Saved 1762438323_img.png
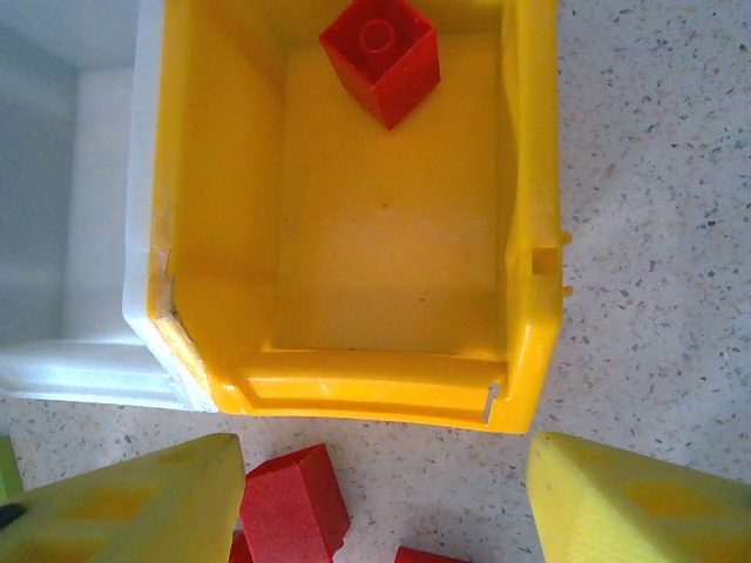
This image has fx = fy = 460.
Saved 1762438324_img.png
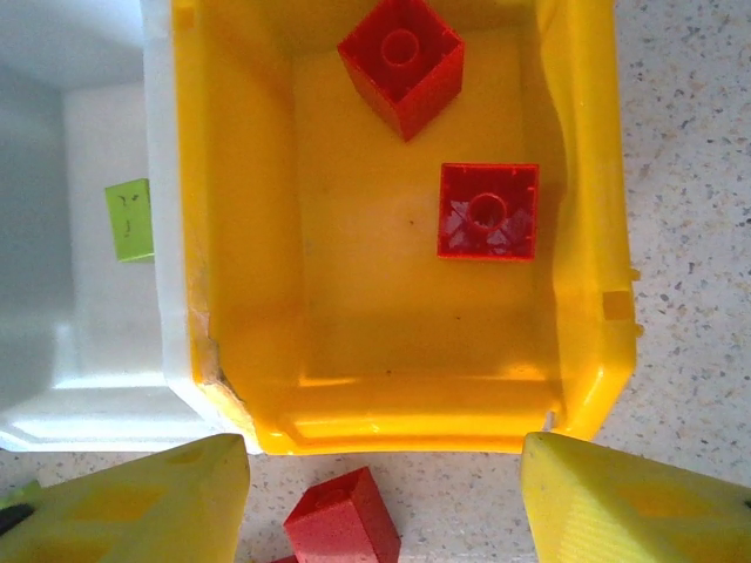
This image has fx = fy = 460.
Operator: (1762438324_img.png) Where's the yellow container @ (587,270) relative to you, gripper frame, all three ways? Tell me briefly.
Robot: Travel 0.053 m right, 0.023 m up and 0.040 m forward.
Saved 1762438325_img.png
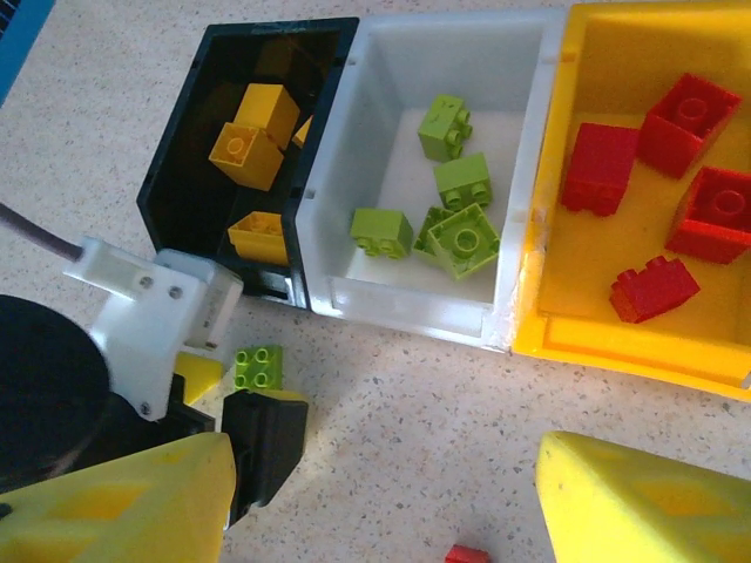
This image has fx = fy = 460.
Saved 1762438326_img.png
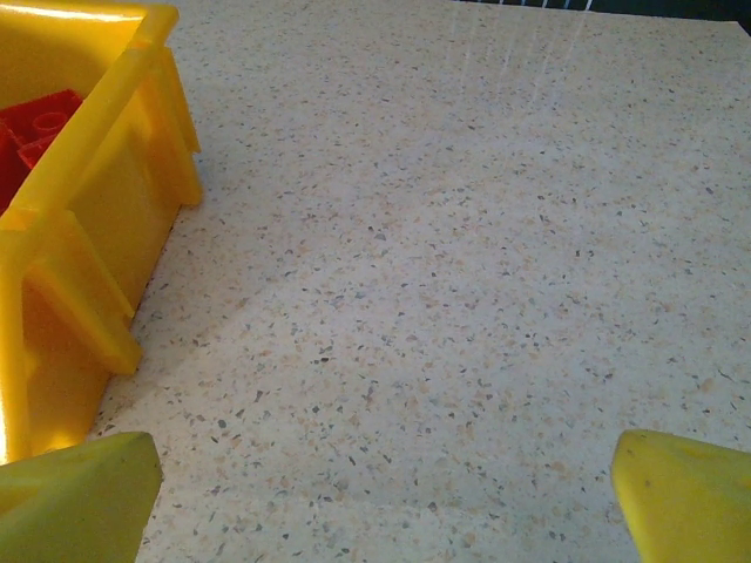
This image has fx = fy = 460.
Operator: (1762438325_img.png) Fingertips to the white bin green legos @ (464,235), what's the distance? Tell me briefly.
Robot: approx 0.182 m
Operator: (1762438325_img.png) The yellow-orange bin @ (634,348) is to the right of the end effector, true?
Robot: yes
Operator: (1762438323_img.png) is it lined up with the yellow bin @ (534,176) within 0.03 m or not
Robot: no
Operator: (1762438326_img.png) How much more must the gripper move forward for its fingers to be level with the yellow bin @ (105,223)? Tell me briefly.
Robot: About 0.079 m.
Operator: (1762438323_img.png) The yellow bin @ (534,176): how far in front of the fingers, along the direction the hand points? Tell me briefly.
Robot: 0.055 m along the approach axis.
